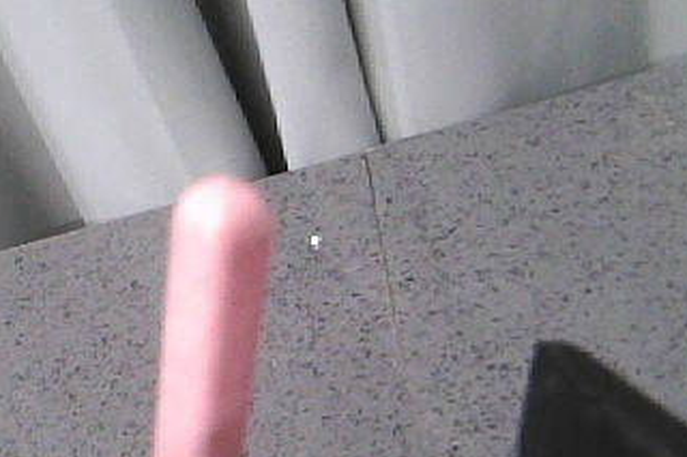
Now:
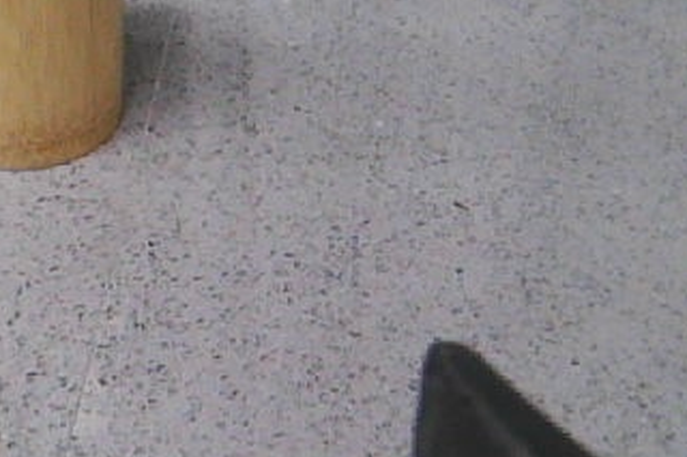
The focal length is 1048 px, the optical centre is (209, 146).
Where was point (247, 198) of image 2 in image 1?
out of view
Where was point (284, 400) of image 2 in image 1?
out of view
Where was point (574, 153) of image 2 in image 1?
out of view
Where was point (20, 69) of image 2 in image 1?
out of view
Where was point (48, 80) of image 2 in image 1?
out of view
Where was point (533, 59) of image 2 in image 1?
out of view
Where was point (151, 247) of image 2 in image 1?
out of view
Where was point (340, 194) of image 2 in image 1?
out of view
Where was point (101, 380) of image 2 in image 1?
out of view
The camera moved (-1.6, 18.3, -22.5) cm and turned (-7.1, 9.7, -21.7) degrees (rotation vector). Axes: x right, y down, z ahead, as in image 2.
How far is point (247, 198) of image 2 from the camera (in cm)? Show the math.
Match in image 1: out of view, so can't triangulate
Estimated depth ~ 38.7 cm
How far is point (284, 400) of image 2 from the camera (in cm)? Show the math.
Match in image 1: out of view, so can't triangulate
Estimated depth ~ 32.1 cm
